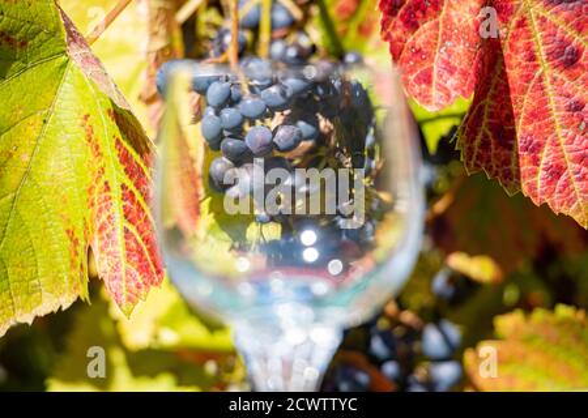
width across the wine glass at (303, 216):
3 in
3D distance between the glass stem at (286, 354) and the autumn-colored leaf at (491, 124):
4 in
